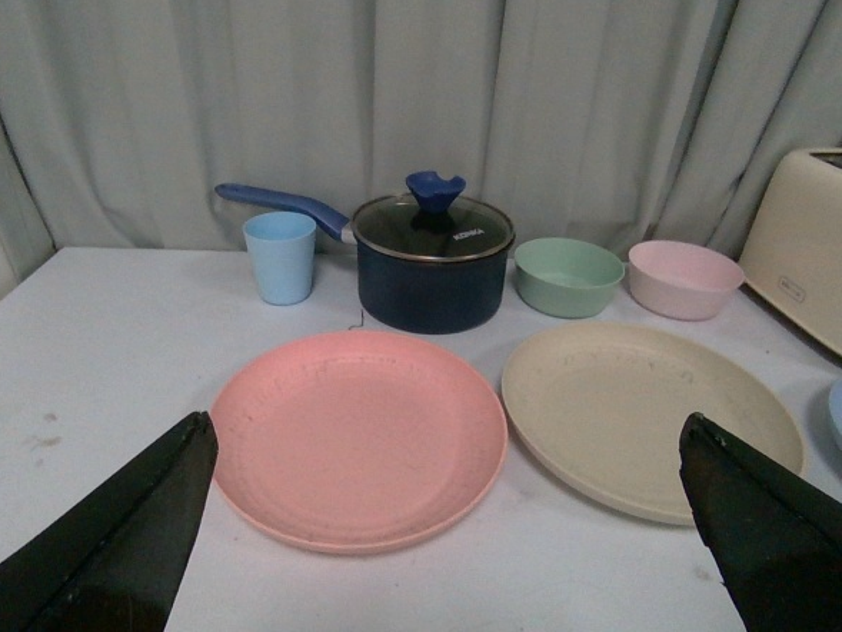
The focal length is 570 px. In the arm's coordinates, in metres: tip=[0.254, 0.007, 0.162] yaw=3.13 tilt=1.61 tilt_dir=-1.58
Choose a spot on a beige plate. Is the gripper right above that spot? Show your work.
Beige plate: pixel (649, 415)
Spot straight below the gripper: below the image
Offset right in the image: about 0.224 m
Offset up in the image: about 0.293 m
Image right, in the arm's axes = (cos(yaw), sin(yaw)) = (cos(3.13), sin(3.13)) = (-1.000, 0.012)
Image up, in the arm's axes = (-sin(yaw), cos(yaw)) = (-0.012, -1.000)
Move = offset right * image right + offset up * image up = 0.224 * (-1.000, 0.012) + 0.293 * (-0.012, -1.000) = (-0.228, -0.290) m
New position = tip + move = (0.254, 0.007) + (-0.228, -0.290) = (0.026, -0.283) m
Distance to move = sqrt((-0.228)^2 + (-0.290)^2) = 0.369 m
Lined up (within 0.02 m)? 0.369 >= 0.02, so no
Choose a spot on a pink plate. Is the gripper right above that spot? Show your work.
Pink plate: pixel (359, 436)
Spot straight below the gripper: below the image
Offset right in the image: about -0.017 m
Offset up in the image: about 0.270 m
Image right, in the arm's axes = (cos(yaw), sin(yaw)) = (cos(3.13), sin(3.13)) = (-1.000, 0.012)
Image up, in the arm's axes = (-sin(yaw), cos(yaw)) = (-0.012, -1.000)
Move = offset right * image right + offset up * image up = -0.017 * (-1.000, 0.012) + 0.270 * (-0.012, -1.000) = (0.014, -0.270) m
New position = tip + move = (0.254, 0.007) + (0.014, -0.270) = (0.268, -0.263) m
Distance to move = sqrt(0.014^2 + (-0.270)^2) = 0.270 m
Lined up (within 0.02 m)? 0.270 >= 0.02, so no
